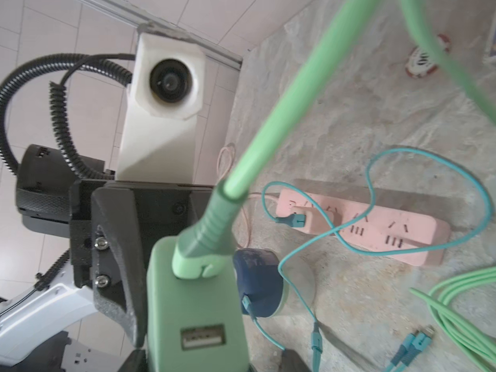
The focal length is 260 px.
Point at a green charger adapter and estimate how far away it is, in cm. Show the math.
Position in the image: (197, 332)
Endpoints: (148, 316), (241, 312)
Size in the image = sqrt((241 - 148)^2 + (316 - 312)^2) = 93 px
Actual size ≈ 3.0 cm
Depth = focal length * actual size / size in the image = 260 * 3.0 / 93 = 8.4 cm
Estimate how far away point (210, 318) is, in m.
0.09
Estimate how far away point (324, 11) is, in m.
0.46
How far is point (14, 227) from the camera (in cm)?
70.4
